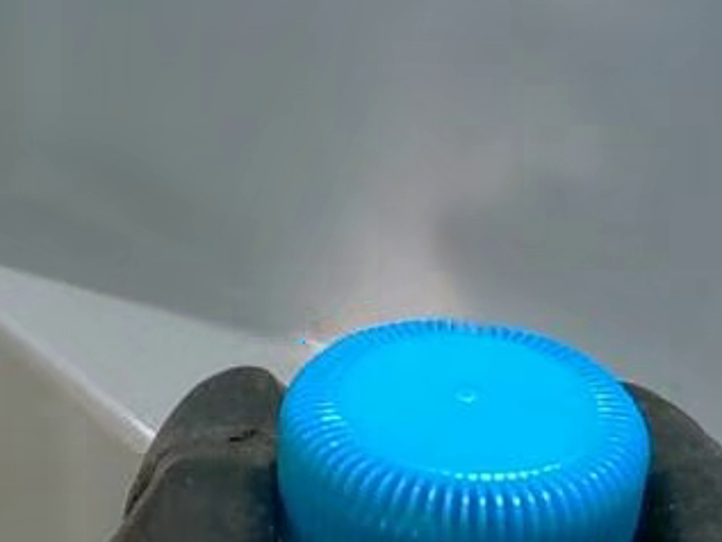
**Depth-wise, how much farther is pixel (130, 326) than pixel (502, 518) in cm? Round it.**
20 centimeters.

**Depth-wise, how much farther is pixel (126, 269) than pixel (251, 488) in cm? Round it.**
22 centimeters.

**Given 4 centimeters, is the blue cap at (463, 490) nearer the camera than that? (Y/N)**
N.

